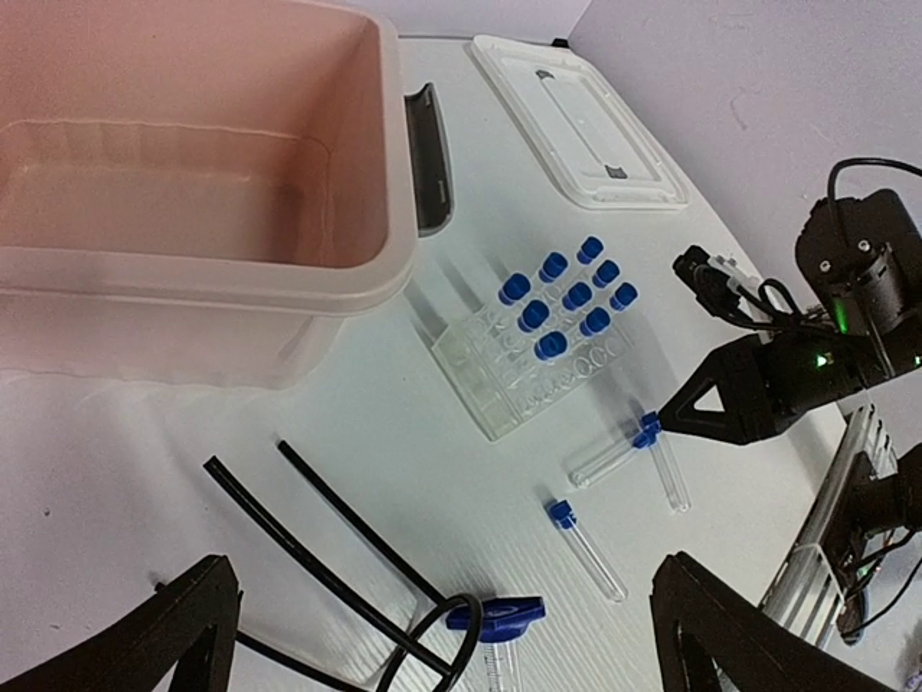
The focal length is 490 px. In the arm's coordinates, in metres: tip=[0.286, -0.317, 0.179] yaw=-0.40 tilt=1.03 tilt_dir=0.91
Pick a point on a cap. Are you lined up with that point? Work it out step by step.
Cap: at (625, 294)
Spot straight below the gripper: (356, 593)
Gap right in the image ≈ 0.158 m
Gap up in the image ≈ 0.173 m
Image right, in the arm's axes = (cos(yaw), sin(yaw)) = (cos(-0.40), sin(-0.40)) = (0.921, -0.389)
Image up, in the arm's axes = (-sin(yaw), cos(yaw)) = (0.389, 0.921)
Move = gap right × image right + gap up × image up = 0.158 × (0.921, -0.389) + 0.173 × (0.389, 0.921) = (0.213, 0.098) m
Goal = tip + move = (0.286, -0.317) + (0.213, 0.098) = (0.499, -0.219) m
Distance to move = √(0.213² + 0.098²) = 0.234 m
Lined up (within 0.02 m)? 0.234 ≥ 0.02, so no
